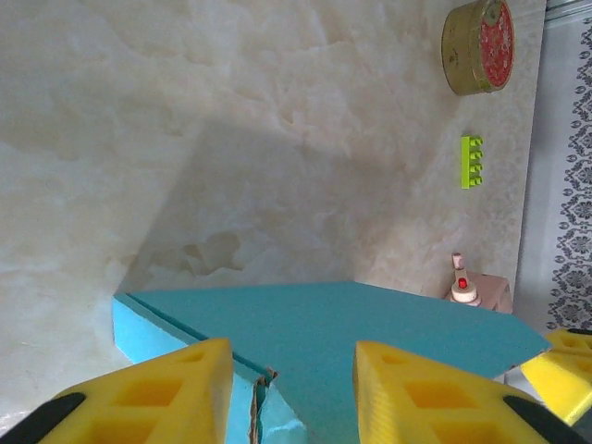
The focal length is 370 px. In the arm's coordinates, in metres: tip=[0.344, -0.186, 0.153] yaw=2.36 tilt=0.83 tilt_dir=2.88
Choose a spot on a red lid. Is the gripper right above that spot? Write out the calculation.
Red lid: pixel (496, 32)
Going straight down, the gripper lands at: (115, 273)
Error right in the picture ≈ 0.373 m
Error up in the picture ≈ 0.220 m
Picture right, in the arm's axes = (cos(yaw), sin(yaw)) = (cos(2.36), sin(2.36)) = (-0.710, 0.704)
Picture up, in the arm's axes = (-sin(yaw), cos(yaw)) = (-0.704, -0.710)
Move = error right × picture right + error up × picture up = 0.373 × (-0.710, 0.704) + 0.220 × (-0.704, -0.710) = (-0.420, 0.106) m
Goal = tip + move = (0.344, -0.186) + (-0.420, 0.106) = (-0.076, -0.080) m
Length of the move = √((-0.420)² + 0.106²) = 0.433 m
Lined up (within 0.02 m)? 0.433 ≥ 0.02, so no
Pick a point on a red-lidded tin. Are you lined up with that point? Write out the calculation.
Red-lidded tin: pixel (477, 34)
Going straight down, the gripper lands at: (115, 273)
Error right in the picture ≈ 0.333 m
Error up in the picture ≈ 0.207 m
Picture right, in the arm's axes = (cos(yaw), sin(yaw)) = (cos(2.36), sin(2.36)) = (-0.710, 0.704)
Picture up, in the arm's axes = (-sin(yaw), cos(yaw)) = (-0.704, -0.710)
Move = error right × picture right + error up × picture up = 0.333 × (-0.710, 0.704) + 0.207 × (-0.704, -0.710) = (-0.382, 0.087) m
Goal = tip + move = (0.344, -0.186) + (-0.382, 0.087) = (-0.038, -0.099) m
Length of the move = √((-0.382)² + 0.087²) = 0.392 m
Lined up (within 0.02 m)? 0.392 ≥ 0.02, so no
